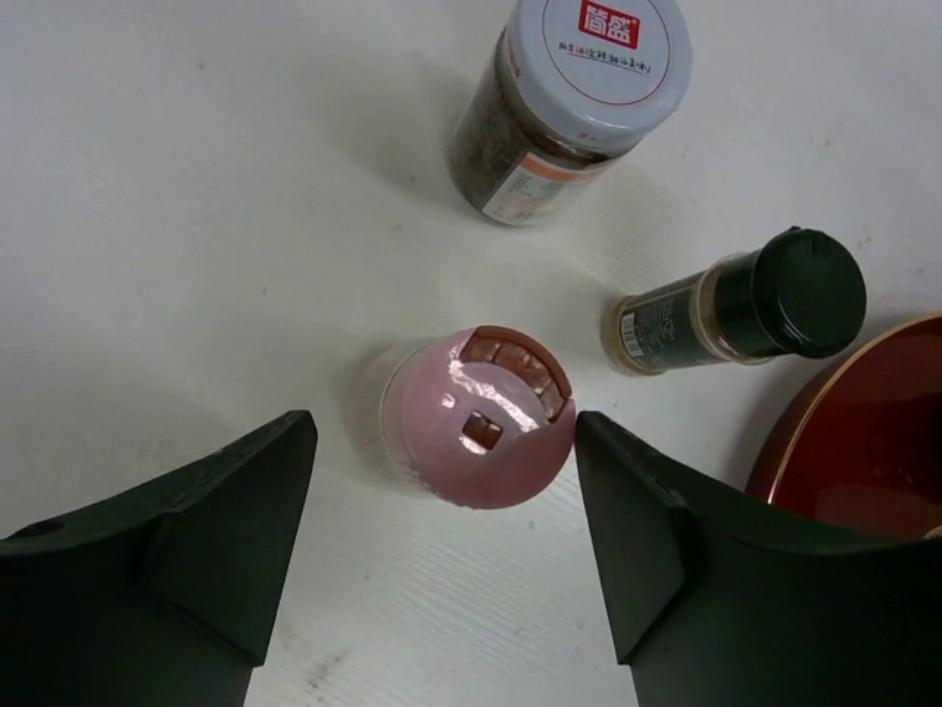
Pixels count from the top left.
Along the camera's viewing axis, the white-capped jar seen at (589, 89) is 0.174 metres out.
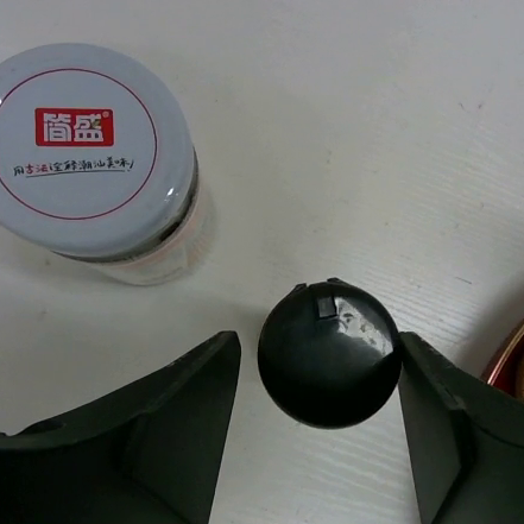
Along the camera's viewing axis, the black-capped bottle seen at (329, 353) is 0.125 metres out.
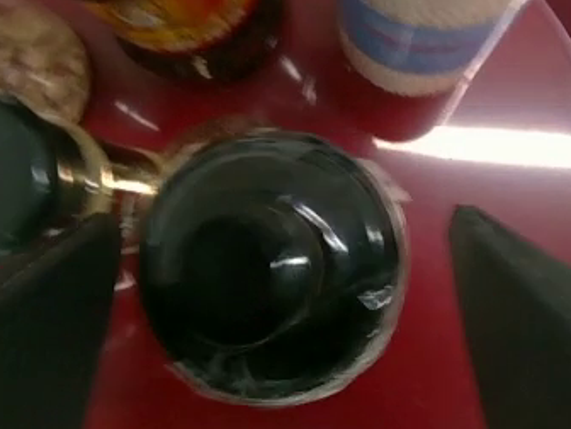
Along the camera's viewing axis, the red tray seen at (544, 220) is 0.240 metres out.
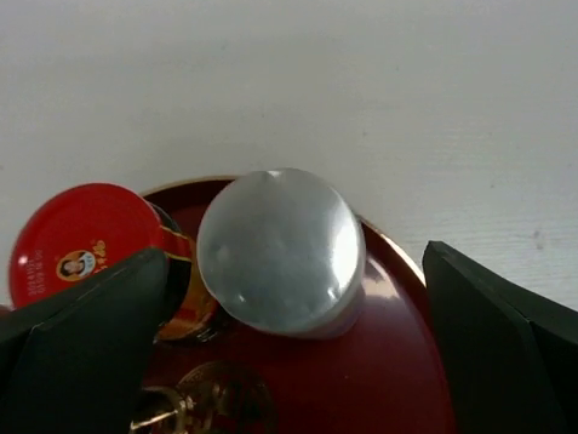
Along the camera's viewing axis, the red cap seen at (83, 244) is 0.188 metres out.
